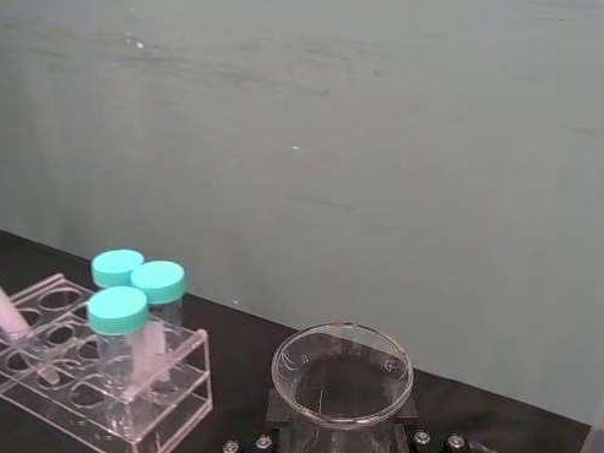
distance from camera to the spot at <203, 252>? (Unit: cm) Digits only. 101.6
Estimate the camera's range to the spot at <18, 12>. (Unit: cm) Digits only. 97.8
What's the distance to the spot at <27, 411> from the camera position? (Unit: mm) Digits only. 366
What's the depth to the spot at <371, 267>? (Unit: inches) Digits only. 33.1
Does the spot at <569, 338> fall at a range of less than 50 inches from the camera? yes
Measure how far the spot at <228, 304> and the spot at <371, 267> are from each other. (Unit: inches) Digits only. 14.2
